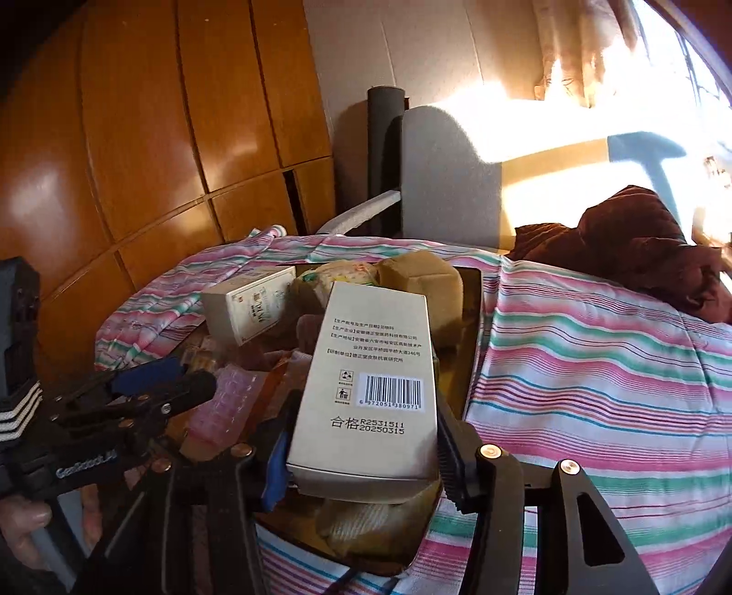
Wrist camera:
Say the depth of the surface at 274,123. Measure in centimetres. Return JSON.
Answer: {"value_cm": 95.2}
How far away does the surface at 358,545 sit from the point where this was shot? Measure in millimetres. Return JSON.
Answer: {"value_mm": 101}
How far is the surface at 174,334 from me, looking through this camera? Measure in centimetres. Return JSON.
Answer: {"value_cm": 38.2}
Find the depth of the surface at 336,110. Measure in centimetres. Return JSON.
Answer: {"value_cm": 114.9}
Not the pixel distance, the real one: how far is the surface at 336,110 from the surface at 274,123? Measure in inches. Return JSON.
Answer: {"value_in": 15.3}
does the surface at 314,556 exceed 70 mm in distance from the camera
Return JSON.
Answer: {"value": true}
